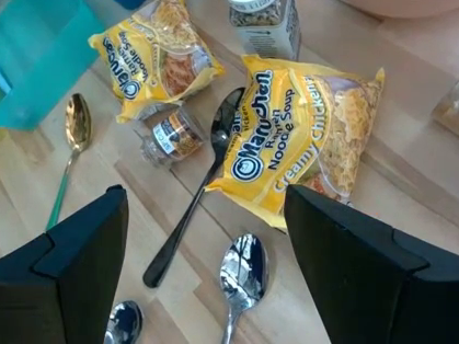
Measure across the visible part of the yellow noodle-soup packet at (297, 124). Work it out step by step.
Actual size ≈ 13.4 cm
Edges: (269, 224), (315, 63)
Size in pixels = √((315 − 269)² + (224 − 63)²) = 167 px
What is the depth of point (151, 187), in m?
0.363
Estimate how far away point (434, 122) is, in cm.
27.4
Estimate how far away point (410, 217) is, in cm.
26.3
